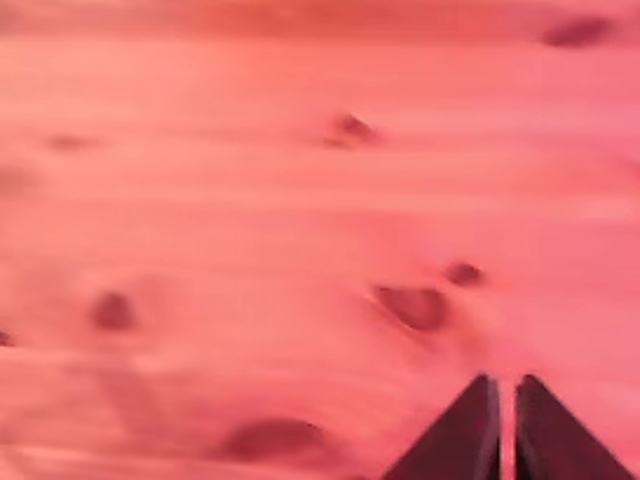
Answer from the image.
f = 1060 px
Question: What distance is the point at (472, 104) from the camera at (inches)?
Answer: Approximately 21.3 inches.

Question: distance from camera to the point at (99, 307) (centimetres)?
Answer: About 48.2 centimetres from the camera.

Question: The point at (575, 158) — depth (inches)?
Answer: I'd estimate 19.4 inches.

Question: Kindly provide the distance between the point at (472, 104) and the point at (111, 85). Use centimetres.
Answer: Roughly 20.8 centimetres in a straight line.

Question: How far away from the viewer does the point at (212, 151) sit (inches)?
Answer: Looks like 21.7 inches.

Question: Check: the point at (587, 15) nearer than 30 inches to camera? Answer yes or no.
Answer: Yes

